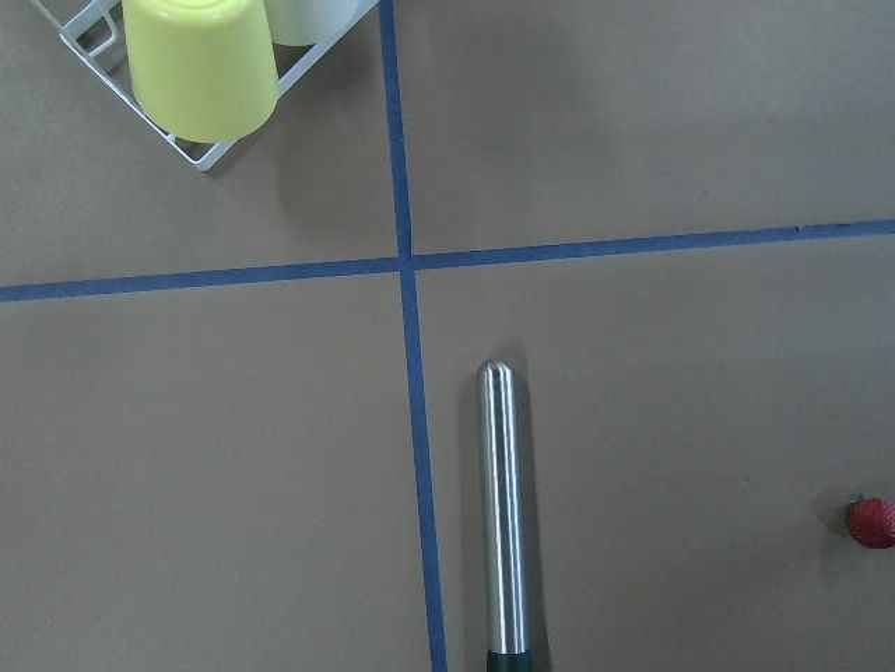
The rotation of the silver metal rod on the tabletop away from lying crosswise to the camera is 88 deg.
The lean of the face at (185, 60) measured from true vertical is 29 deg.
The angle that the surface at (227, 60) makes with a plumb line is 21 deg.
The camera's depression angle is 83 deg.
